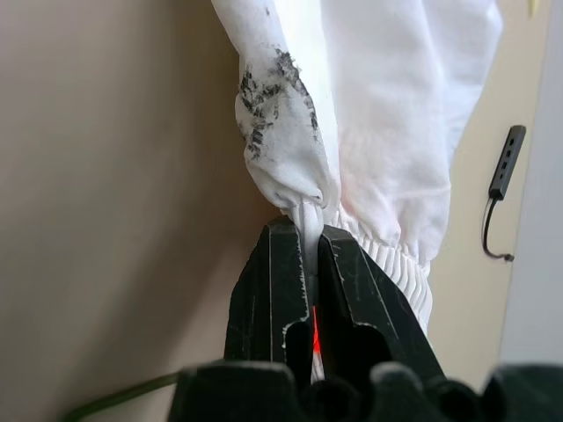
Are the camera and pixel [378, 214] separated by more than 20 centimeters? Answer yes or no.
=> no
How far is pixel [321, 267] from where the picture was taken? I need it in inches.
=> 3.0 inches
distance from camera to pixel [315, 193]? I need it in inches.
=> 3.2 inches
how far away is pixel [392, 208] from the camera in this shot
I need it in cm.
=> 13.1 centimeters
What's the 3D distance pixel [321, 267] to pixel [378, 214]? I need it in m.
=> 0.058 meters
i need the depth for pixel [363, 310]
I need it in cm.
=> 6.2 centimeters
